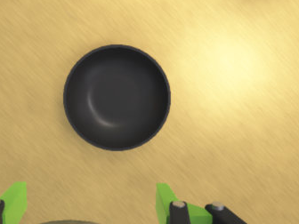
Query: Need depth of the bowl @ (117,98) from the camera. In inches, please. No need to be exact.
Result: 15 in
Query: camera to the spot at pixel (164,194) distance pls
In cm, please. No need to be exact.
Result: 15 cm
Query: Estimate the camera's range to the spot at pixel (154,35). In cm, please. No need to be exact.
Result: 38 cm
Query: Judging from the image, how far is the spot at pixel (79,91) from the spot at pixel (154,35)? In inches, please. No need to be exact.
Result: 4 in
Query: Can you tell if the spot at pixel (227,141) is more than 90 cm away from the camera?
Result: No
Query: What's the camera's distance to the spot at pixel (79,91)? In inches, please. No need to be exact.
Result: 15 in
